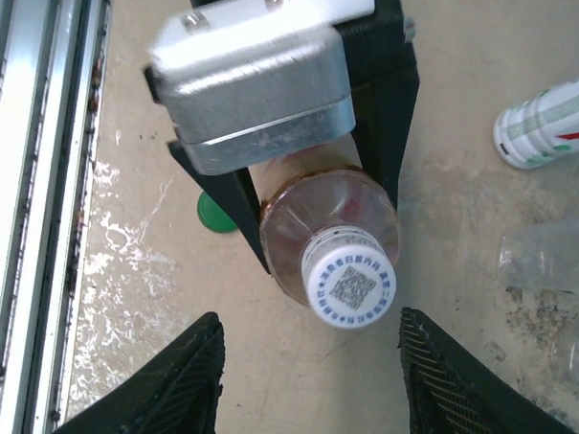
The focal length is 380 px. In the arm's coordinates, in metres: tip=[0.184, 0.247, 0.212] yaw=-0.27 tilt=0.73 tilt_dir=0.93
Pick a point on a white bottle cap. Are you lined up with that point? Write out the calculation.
White bottle cap: pixel (347, 270)
Spot straight below the gripper: (231, 291)
Error right in the picture ≈ 0.017 m
Error up in the picture ≈ 0.014 m
Picture right, in the arm's axes = (cos(yaw), sin(yaw)) = (cos(-0.27), sin(-0.27)) = (0.964, -0.267)
Picture up, in the arm's axes = (-sin(yaw), cos(yaw)) = (0.267, 0.964)
Move = error right * picture right + error up * picture up = 0.017 * (0.964, -0.267) + 0.014 * (0.267, 0.964) = (0.020, 0.009) m
Goal = tip + move = (0.184, 0.247) + (0.020, 0.009) = (0.204, 0.256) m
Length of the move = sqrt(0.020^2 + 0.009^2) = 0.022 m
Lined up (within 0.02 m)? 0.022 >= 0.02, so no
